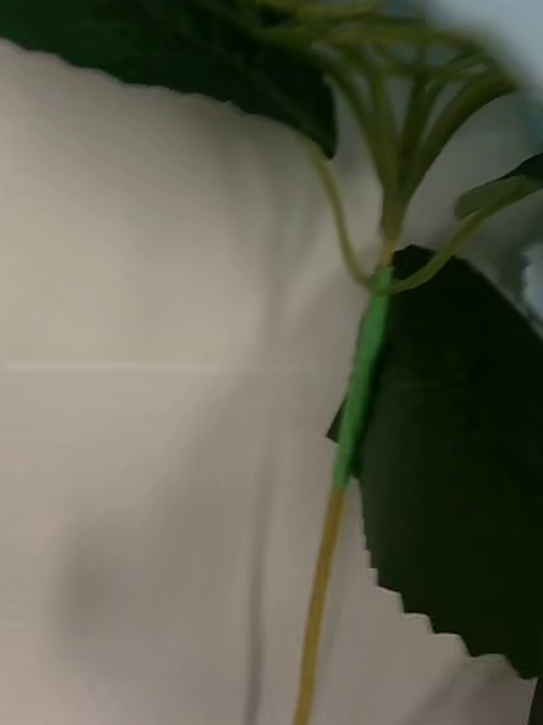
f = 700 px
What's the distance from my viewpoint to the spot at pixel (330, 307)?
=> About 15.3 cm from the camera.
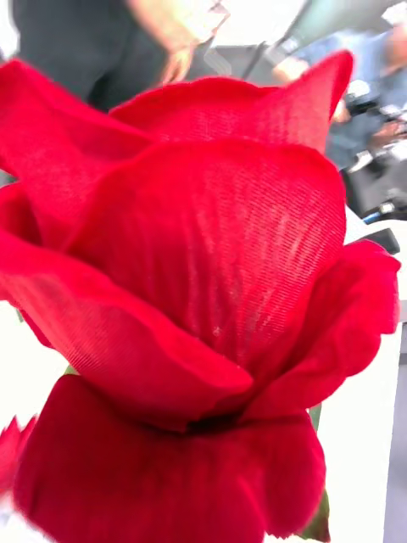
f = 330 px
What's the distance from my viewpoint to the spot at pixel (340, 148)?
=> About 151.2 cm from the camera.
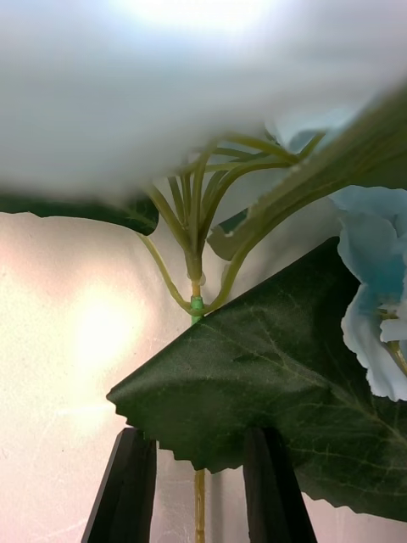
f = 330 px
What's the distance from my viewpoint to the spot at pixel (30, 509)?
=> About 11.6 cm from the camera.
